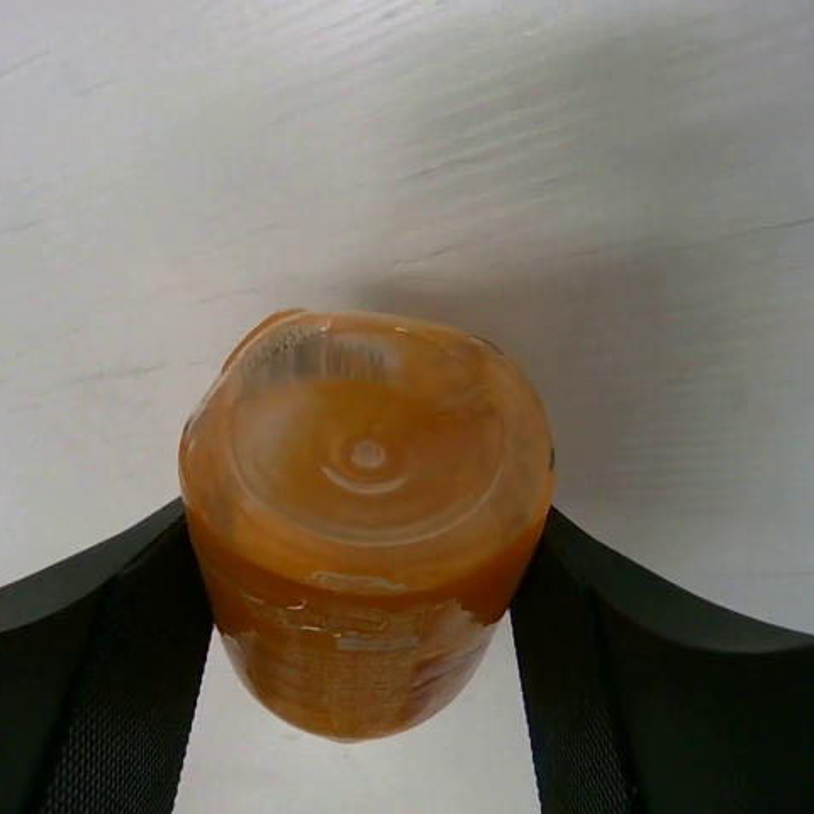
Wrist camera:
How far should the jaws open to grab the bottle located at column 367, row 453? Measure in inches.
=> About 2.4 inches.
